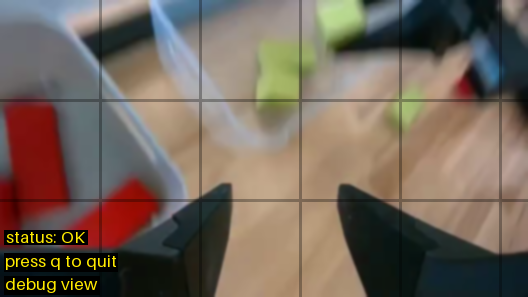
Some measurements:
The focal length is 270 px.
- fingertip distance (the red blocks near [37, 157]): 17.7 centimetres.
